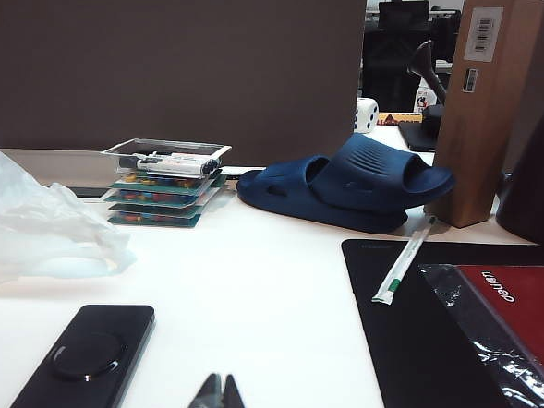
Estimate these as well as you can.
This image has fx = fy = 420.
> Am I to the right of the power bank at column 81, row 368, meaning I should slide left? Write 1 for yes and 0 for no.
1
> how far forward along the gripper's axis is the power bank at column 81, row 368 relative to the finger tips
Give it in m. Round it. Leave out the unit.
0.15
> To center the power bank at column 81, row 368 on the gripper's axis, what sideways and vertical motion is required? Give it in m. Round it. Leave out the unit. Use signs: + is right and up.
[-0.13, -0.18]
